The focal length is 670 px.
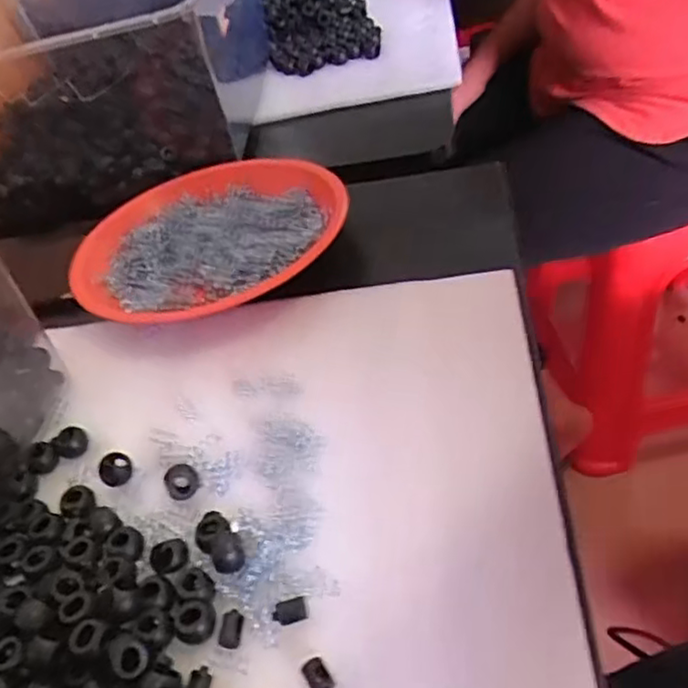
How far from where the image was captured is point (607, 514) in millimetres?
1137

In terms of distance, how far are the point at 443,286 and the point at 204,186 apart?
231 mm

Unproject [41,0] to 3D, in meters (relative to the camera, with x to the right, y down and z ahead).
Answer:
(-0.359, -0.408, 0.800)

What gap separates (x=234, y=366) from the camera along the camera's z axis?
0.388 meters

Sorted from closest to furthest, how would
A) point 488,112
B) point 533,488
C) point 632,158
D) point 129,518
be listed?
point 533,488 → point 129,518 → point 632,158 → point 488,112

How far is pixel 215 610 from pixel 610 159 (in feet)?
2.105

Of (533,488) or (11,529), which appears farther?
(11,529)

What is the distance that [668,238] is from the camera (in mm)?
836

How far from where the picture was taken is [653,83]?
723 millimetres

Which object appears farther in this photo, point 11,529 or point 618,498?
point 618,498

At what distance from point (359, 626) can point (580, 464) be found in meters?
0.982

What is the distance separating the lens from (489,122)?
1.028 m

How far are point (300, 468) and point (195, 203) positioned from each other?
270mm

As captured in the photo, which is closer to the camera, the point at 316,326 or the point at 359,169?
the point at 316,326

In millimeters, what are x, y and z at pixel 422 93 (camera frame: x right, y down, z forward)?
(72, -230, 617)

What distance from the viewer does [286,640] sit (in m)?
0.274

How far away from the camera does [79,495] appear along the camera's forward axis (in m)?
0.339

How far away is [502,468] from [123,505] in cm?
18.7

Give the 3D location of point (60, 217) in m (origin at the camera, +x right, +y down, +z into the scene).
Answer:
(-0.254, -0.113, 0.605)

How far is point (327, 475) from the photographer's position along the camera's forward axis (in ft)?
1.069

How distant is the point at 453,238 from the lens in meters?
0.479

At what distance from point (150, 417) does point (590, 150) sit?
56.5 cm

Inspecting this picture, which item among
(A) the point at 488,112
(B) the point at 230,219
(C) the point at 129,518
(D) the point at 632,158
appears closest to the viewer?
(C) the point at 129,518
